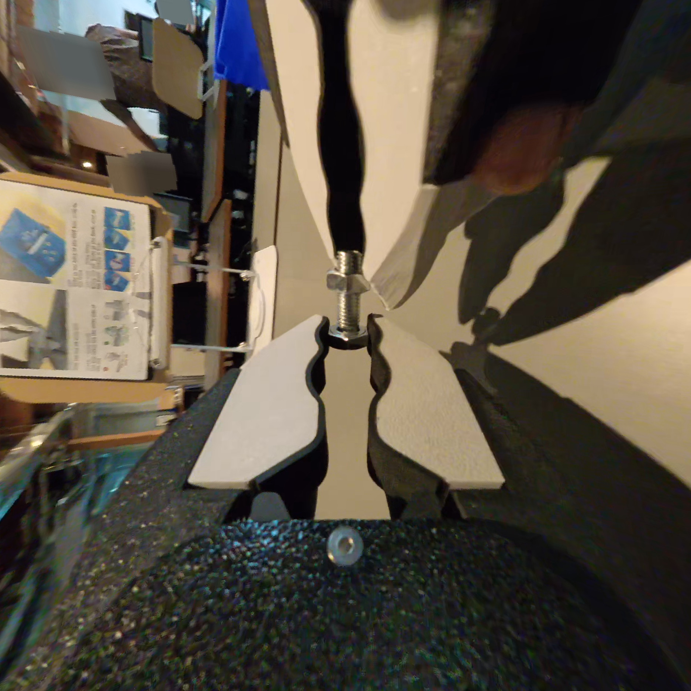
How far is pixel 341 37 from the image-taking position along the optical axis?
0.254ft

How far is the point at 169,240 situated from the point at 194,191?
6.803ft

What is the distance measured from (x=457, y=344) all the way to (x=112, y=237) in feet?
1.79

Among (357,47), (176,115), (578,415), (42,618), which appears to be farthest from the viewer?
(42,618)

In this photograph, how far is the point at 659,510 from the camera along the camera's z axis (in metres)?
0.10

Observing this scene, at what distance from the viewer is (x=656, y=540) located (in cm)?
9.5

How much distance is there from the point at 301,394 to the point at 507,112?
81 millimetres

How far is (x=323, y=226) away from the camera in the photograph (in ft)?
0.37

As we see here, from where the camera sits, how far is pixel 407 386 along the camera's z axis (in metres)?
0.09

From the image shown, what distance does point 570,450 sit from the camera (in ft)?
0.38

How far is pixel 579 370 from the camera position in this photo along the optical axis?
0.12 meters

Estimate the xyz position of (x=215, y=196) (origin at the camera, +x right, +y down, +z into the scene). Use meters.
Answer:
(-0.675, -0.770, 1.551)

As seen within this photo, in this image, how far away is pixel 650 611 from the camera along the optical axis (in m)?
0.10

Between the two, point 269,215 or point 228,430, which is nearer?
point 228,430

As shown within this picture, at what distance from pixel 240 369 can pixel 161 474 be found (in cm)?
3.8

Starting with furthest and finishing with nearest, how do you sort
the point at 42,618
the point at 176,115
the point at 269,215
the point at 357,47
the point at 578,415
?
the point at 42,618, the point at 176,115, the point at 269,215, the point at 578,415, the point at 357,47

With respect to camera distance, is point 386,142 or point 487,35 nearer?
point 487,35

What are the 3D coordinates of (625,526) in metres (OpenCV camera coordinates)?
(0.097, 0.063, 0.102)

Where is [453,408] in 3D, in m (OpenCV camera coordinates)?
(0.030, 0.018, 0.082)

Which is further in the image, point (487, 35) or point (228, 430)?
point (228, 430)

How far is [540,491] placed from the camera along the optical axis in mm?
62

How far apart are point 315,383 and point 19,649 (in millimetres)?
7696

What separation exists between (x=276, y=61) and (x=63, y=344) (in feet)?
1.86
